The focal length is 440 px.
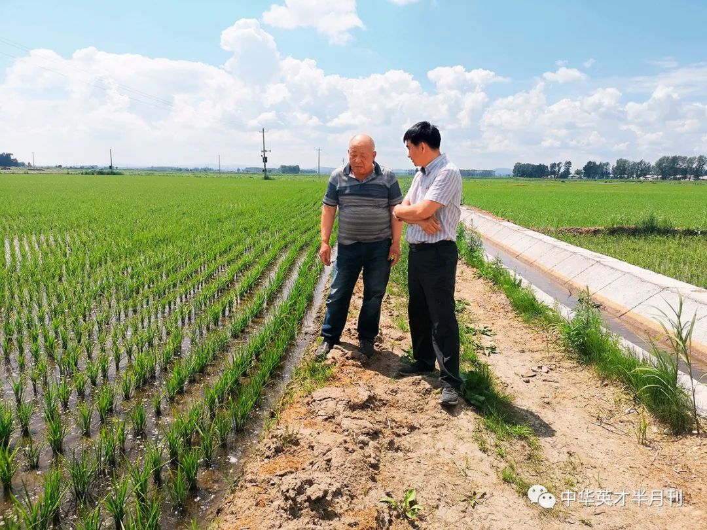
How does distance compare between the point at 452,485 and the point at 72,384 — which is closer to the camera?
the point at 452,485

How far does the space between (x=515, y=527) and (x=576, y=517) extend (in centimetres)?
31

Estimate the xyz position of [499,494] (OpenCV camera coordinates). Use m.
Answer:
(0.73, 1.15, 2.21)

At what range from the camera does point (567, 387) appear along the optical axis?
11.3 feet

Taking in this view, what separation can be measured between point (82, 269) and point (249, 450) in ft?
17.7

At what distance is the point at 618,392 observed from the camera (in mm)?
3271

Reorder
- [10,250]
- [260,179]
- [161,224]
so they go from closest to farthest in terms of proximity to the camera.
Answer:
[10,250]
[161,224]
[260,179]

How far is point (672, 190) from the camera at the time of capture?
38.0m

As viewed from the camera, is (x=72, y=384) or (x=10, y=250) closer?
(x=72, y=384)

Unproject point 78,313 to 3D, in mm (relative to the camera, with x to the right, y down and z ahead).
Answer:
(-2973, 528, 4766)

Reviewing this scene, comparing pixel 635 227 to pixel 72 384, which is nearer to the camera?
pixel 72 384

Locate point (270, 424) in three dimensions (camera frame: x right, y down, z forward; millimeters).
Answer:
(-550, 1050, 2900)

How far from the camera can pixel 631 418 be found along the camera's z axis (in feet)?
9.58

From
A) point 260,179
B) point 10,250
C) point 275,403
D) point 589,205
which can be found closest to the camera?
point 275,403

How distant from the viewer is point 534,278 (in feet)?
25.8

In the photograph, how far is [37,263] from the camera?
693 cm

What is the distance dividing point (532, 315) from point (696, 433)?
2410 millimetres

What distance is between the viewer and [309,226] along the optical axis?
43.6 feet

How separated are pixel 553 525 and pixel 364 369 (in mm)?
1884

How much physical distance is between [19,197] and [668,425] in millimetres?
24832

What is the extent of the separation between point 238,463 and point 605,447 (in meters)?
2.16

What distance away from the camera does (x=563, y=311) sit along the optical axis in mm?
5281

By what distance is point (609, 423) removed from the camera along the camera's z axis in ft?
9.44
